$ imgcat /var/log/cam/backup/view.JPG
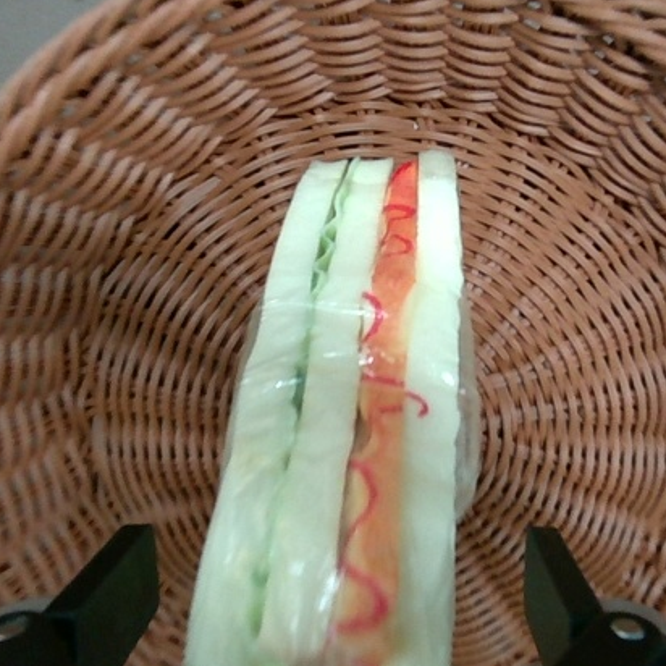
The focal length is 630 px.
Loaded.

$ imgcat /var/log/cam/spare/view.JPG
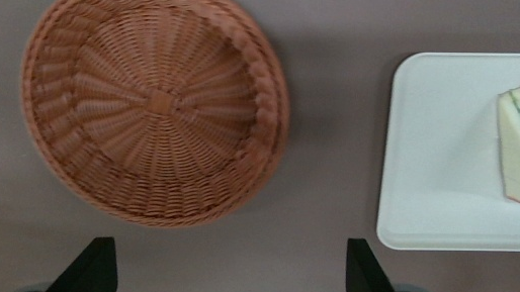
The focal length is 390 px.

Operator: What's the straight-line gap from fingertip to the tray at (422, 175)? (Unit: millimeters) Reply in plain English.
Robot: The gap from the gripper tips to the tray at (422, 175) is around 394 mm.
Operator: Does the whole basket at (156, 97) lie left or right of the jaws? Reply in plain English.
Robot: With respect to the fingers, the whole basket at (156, 97) is located on the left.
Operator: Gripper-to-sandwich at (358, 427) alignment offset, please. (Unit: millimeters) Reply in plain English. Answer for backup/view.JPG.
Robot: The horizontal and vertical correction to target the sandwich at (358, 427) is 5 mm right and 37 mm up.
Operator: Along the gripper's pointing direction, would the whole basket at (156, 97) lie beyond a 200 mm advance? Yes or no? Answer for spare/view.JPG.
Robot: yes
